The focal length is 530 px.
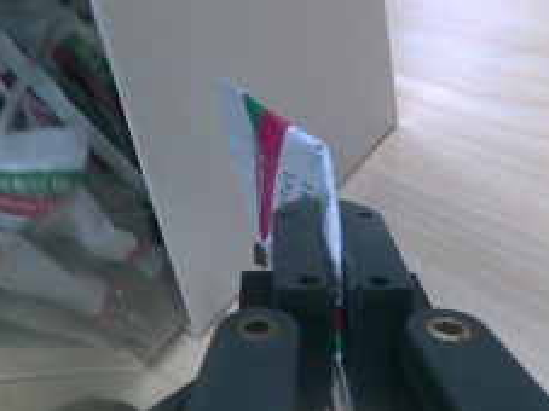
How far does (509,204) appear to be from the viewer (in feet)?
0.627

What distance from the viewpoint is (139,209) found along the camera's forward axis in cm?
15.5

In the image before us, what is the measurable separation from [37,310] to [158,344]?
0.052 meters

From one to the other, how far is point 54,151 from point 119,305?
2.40 inches

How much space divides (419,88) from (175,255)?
0.471 ft

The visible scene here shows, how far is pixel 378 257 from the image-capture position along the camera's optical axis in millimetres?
85

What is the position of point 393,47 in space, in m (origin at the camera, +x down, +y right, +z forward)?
(-0.080, 0.060, 0.266)

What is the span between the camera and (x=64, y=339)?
16.1 centimetres

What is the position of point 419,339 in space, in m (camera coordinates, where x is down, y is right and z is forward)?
(0.018, 0.019, 0.068)

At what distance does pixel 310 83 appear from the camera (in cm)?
17.8

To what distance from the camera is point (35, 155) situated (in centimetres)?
12.7

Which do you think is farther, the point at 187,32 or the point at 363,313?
the point at 187,32

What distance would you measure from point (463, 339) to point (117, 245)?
0.373ft

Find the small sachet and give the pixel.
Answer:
[286,158]

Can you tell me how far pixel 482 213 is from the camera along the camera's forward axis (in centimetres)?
19.1

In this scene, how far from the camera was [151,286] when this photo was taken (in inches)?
6.80

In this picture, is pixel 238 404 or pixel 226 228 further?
pixel 226 228
